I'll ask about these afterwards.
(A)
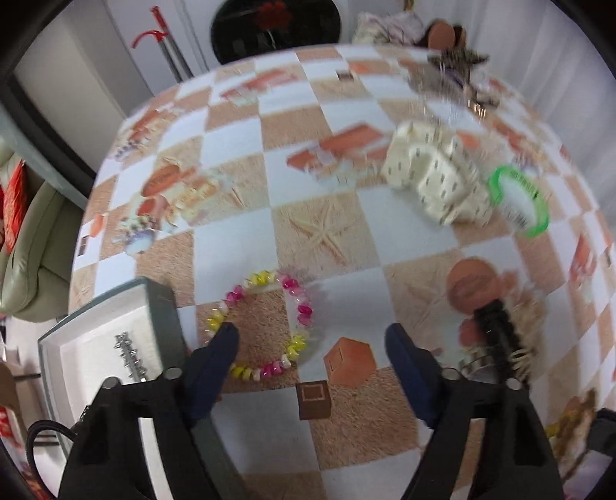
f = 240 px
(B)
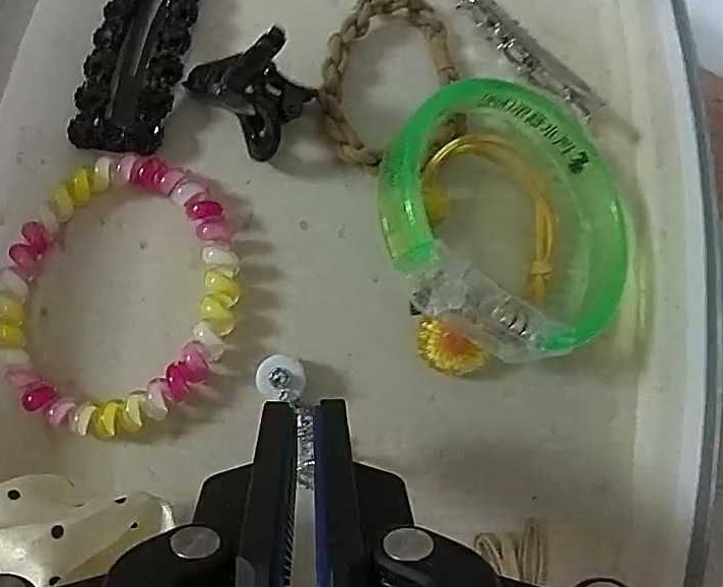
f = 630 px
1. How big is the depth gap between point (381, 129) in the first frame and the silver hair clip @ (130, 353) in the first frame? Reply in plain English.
It's 6.0cm farther away.
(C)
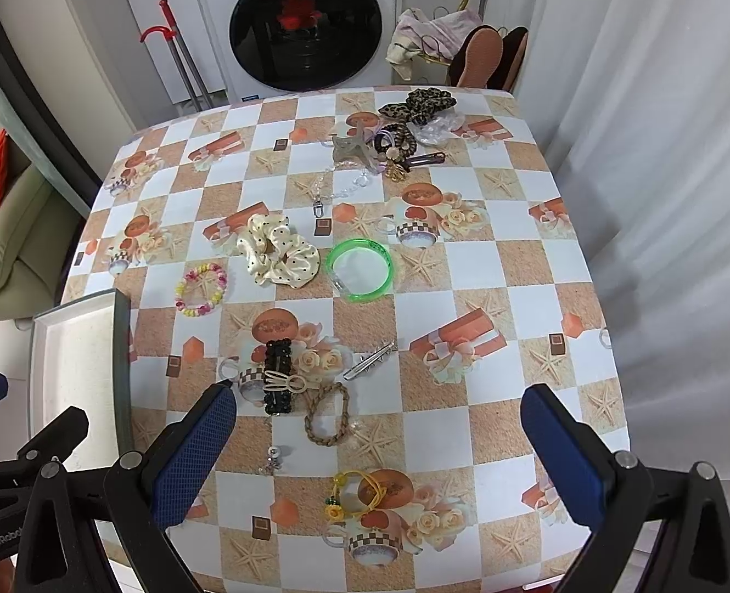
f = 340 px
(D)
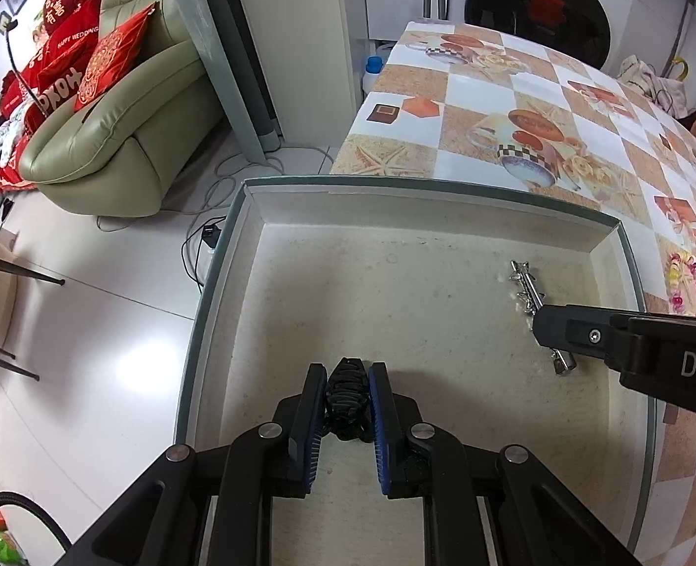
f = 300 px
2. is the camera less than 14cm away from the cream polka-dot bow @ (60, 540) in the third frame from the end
yes
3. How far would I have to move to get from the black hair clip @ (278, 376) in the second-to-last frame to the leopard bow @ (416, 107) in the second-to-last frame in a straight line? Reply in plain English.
I'd say 42.8cm.
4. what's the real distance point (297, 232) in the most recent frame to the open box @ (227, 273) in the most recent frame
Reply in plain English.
approx 4.9cm
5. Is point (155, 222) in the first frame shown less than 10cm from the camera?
no
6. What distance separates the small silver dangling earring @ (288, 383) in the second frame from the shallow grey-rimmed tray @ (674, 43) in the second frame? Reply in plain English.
About 16.0cm, straight-line.
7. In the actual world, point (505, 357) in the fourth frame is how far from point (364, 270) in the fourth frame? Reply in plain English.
My estimate is 8.2cm.
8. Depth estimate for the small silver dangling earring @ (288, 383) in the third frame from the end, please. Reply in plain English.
The depth is 15.4cm.
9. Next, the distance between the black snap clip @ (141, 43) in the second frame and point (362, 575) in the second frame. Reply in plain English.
Somewhere around 15.1cm.
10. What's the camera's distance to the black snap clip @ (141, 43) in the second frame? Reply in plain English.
Roughly 16.2cm from the viewpoint.
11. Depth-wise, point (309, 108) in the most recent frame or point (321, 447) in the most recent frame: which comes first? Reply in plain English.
That would be point (321, 447) in the most recent frame.
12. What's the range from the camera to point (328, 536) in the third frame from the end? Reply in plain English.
8.5cm from the camera.
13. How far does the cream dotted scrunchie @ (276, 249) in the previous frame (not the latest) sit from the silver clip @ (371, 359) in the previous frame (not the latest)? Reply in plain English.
Approximately 16.0cm.
